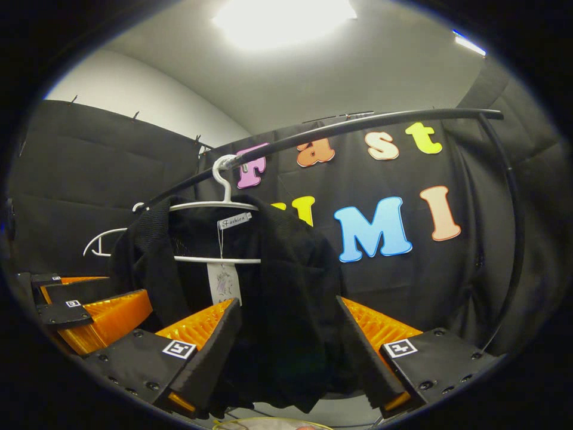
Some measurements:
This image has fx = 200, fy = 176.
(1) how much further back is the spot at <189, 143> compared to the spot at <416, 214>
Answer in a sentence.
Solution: The spot at <189, 143> sits 0.560 meters further back.
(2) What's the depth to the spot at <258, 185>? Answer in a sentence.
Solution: It's roughly 1.156 meters from the lens.
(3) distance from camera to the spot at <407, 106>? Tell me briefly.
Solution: Roughly 1.931 meters from the viewpoint.
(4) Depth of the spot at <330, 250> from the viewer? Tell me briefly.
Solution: Around 0.321 meters.
